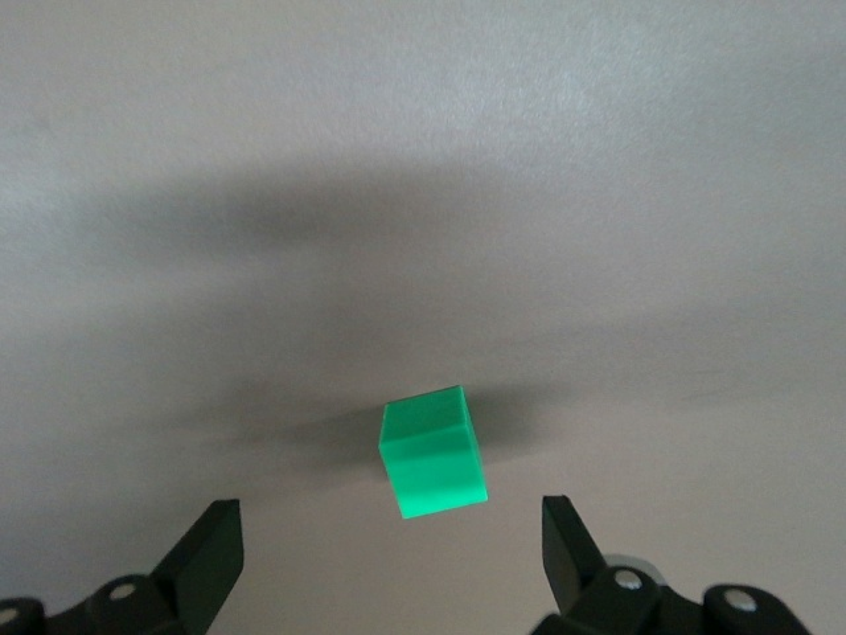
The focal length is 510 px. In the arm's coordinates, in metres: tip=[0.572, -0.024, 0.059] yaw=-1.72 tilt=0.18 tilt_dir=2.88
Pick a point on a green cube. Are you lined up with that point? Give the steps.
Green cube: at (431, 451)
Going straight down, the gripper lands at: (398, 456)
Gap right in the picture ≈ 0.013 m
Gap up in the picture ≈ 0.002 m
Picture right, in the arm's axes = (cos(yaw), sin(yaw)) = (cos(-1.72), sin(-1.72)) = (-0.149, -0.989)
Picture up, in the arm's axes = (-sin(yaw), cos(yaw)) = (0.989, -0.149)
Move = gap right · picture right + gap up · picture up = 0.013 · (-0.149, -0.989) + 0.002 · (0.989, -0.149) = (0.000, -0.013) m
Goal = tip + move = (0.572, -0.024) + (0.000, -0.013) = (0.572, -0.037) m
Length of the move = √(0.000² + (-0.013)²) = 0.013 m
Lined up (within 0.02 m)? 0.013 < 0.02, so yes
